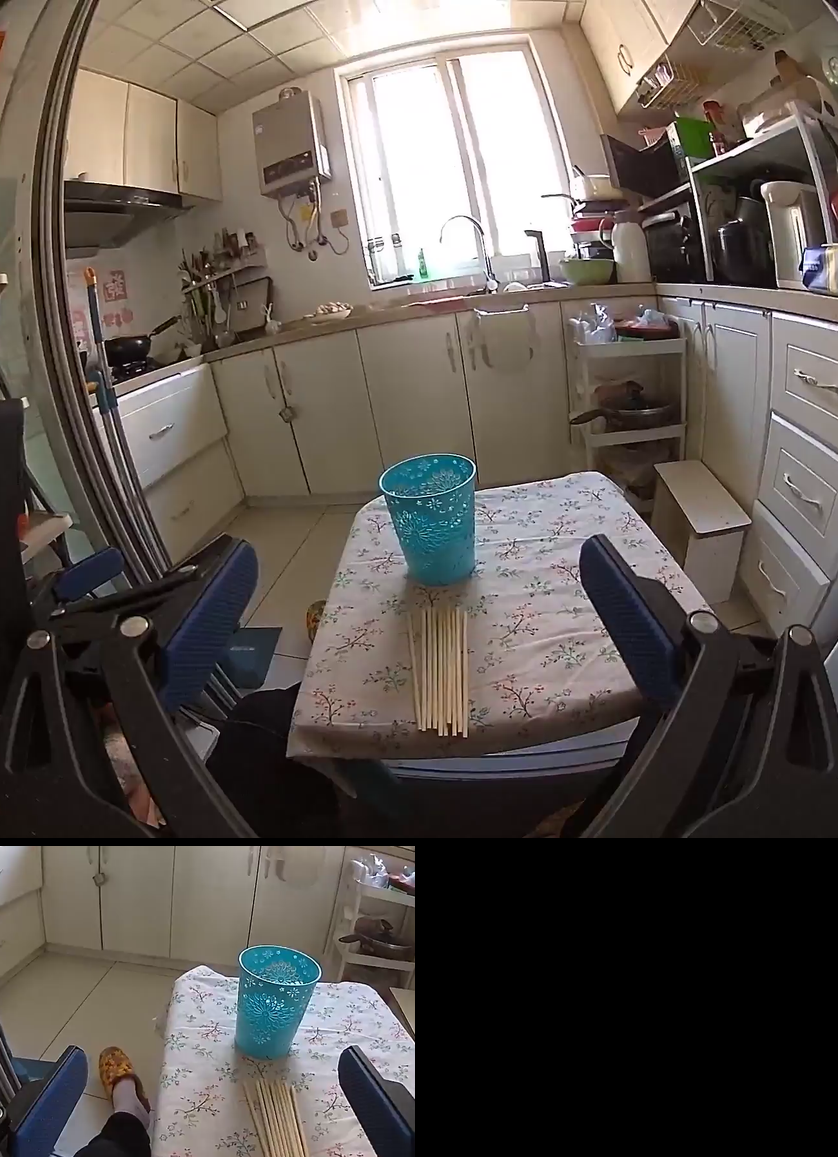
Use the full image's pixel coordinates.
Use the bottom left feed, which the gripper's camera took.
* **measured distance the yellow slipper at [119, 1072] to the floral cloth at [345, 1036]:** 637 mm
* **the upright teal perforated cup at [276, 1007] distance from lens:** 440 mm
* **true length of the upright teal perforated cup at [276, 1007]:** 192 mm
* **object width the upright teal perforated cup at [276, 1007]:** 108 mm
